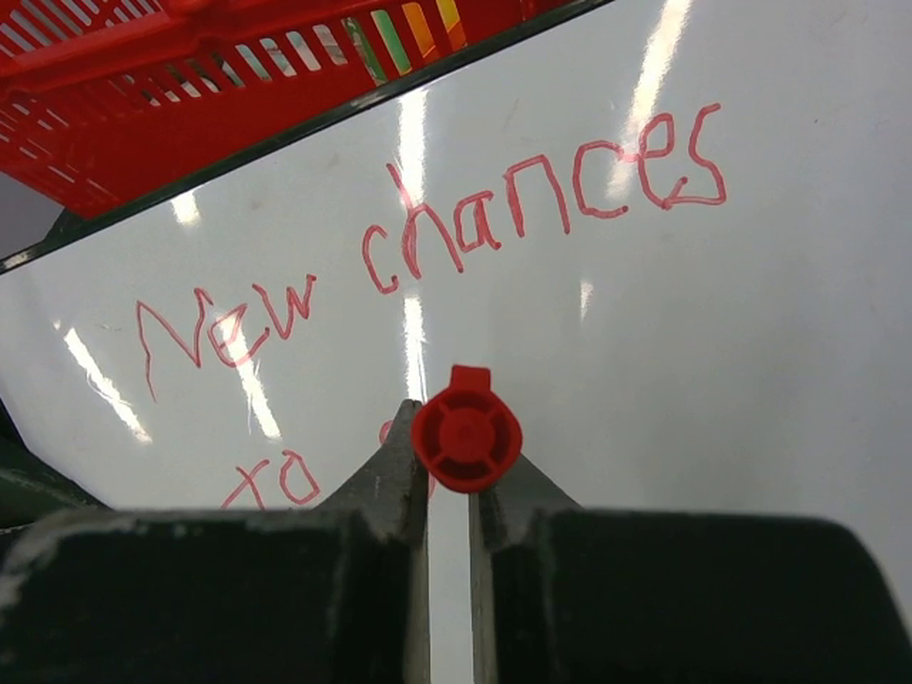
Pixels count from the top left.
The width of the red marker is 15 mm.
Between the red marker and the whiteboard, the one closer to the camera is the red marker.
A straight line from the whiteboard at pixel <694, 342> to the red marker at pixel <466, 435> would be 152 mm long.
